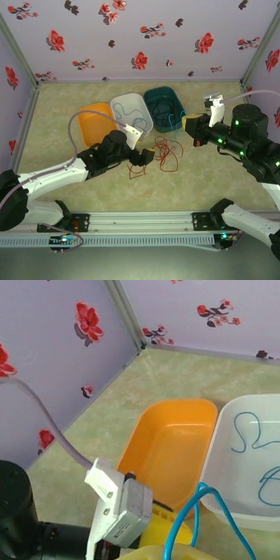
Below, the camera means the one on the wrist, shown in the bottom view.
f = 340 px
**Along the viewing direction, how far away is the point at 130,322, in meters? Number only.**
1.007

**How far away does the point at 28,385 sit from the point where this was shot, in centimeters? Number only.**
85.7

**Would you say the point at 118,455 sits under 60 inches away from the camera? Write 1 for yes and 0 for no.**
1

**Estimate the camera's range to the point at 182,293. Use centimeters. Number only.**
82.0

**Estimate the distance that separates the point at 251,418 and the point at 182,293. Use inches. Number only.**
14.8

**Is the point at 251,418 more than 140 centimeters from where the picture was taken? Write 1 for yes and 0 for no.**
0

